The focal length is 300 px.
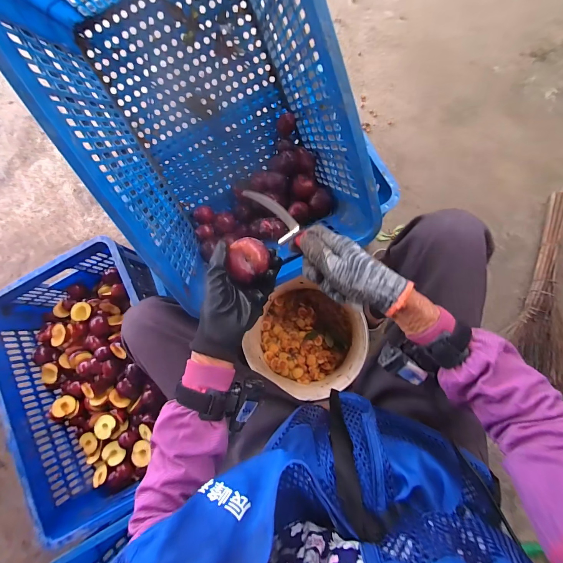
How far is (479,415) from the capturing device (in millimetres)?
328

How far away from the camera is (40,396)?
707 millimetres

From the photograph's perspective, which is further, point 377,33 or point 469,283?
point 377,33

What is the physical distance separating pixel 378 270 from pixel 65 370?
2.676ft

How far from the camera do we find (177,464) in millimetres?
323

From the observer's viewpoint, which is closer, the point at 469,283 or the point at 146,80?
the point at 469,283

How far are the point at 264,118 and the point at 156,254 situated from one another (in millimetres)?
412

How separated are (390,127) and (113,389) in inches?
42.20

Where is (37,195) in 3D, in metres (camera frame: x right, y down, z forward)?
(-0.854, -0.301, 1.042)

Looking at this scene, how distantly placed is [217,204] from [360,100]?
0.62m

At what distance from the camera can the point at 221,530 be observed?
269 mm

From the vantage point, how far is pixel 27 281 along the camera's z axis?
67.3 centimetres

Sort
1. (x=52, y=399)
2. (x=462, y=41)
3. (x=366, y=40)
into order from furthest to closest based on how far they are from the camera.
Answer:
1. (x=366, y=40)
2. (x=462, y=41)
3. (x=52, y=399)

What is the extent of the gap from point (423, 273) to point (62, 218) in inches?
45.00

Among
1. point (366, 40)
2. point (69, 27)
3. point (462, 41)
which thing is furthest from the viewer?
point (366, 40)

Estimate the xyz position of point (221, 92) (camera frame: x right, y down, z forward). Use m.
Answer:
(-0.129, -0.404, 0.639)

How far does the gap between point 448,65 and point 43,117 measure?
115.4 centimetres

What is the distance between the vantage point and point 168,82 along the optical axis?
0.61 metres

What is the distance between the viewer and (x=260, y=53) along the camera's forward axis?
0.62 metres

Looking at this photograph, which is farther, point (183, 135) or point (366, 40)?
point (366, 40)

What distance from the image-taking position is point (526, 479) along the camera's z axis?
260mm

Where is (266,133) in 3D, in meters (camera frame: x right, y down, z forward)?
(-0.034, -0.339, 0.684)

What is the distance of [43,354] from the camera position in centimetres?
72.9
